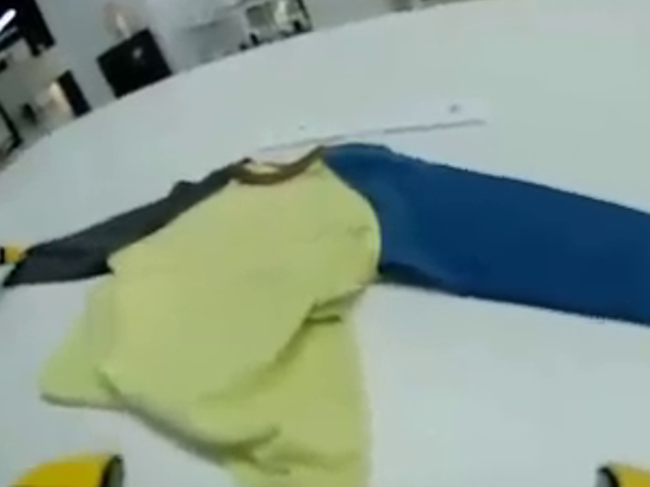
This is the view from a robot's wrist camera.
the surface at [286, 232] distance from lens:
16 in
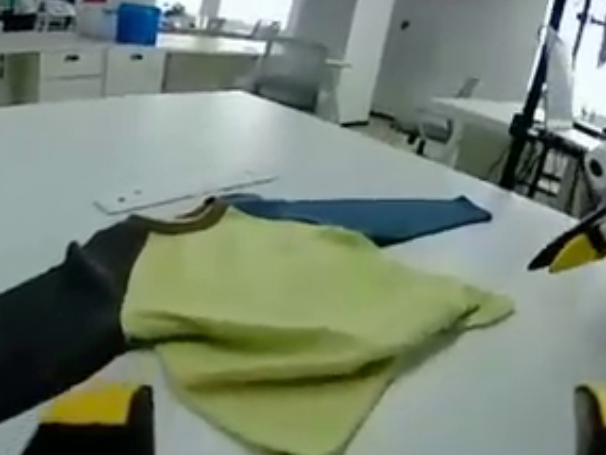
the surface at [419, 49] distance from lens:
198 in
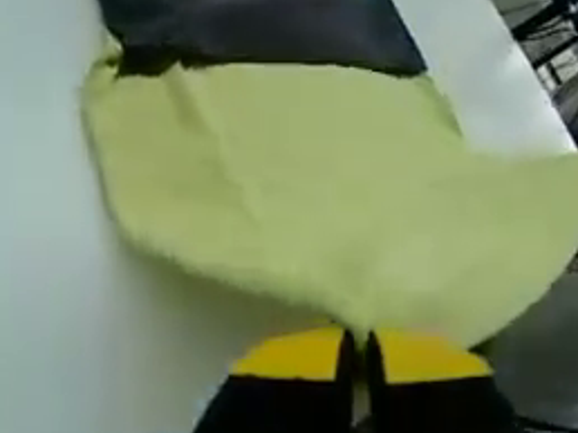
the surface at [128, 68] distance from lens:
10 in
